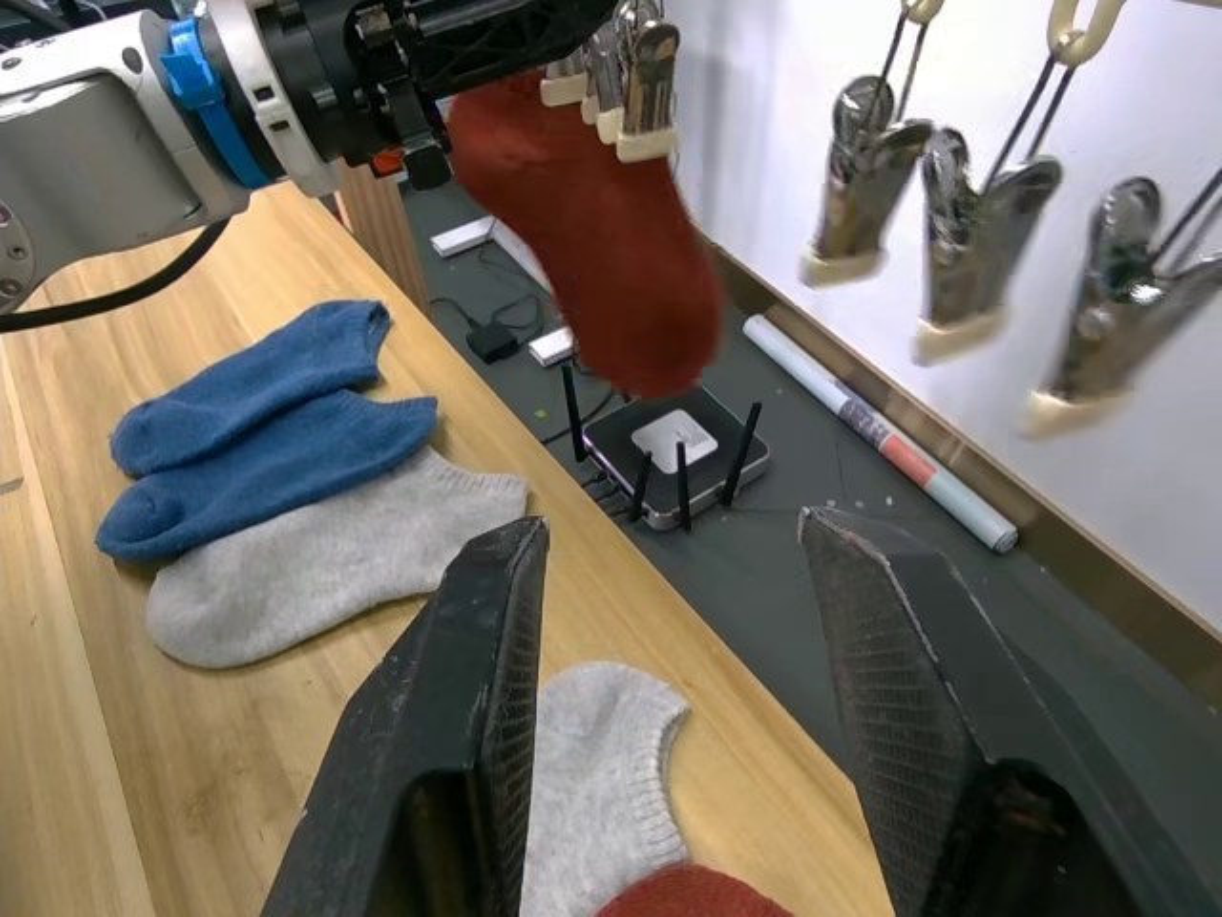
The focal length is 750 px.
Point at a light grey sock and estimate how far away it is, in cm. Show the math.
Location: (252, 593)
Opposite edges: (153, 641), (519, 478)
Size in the image = √((519 - 153)² + (641 - 478)²) = 401 px
Actual size ≈ 19.0 cm
Depth = focal length × actual size / size in the image = 750 × 19.0 / 401 = 35.5 cm
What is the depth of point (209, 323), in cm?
52.2
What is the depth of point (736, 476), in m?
1.133
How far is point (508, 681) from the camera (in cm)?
7.0
